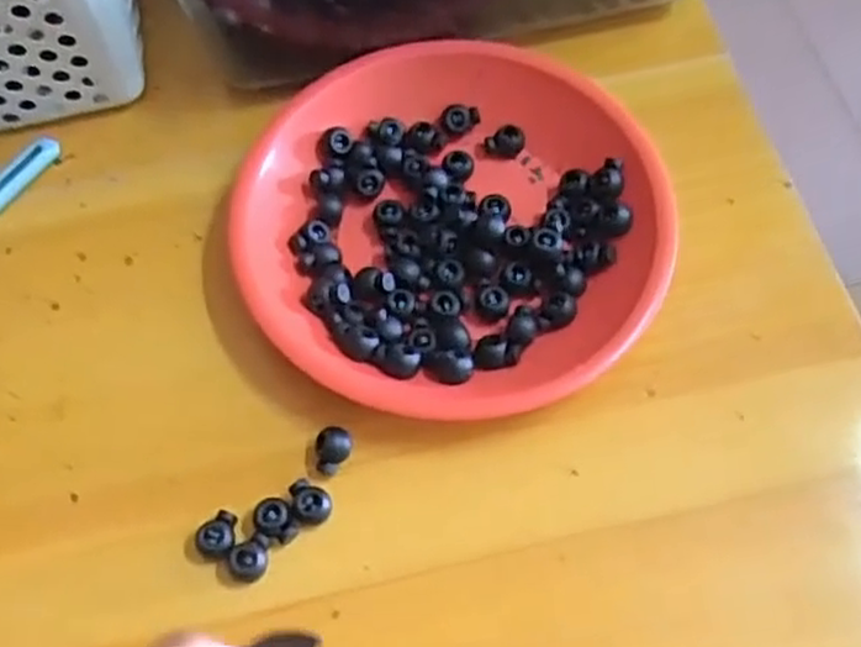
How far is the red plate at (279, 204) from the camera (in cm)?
41.5
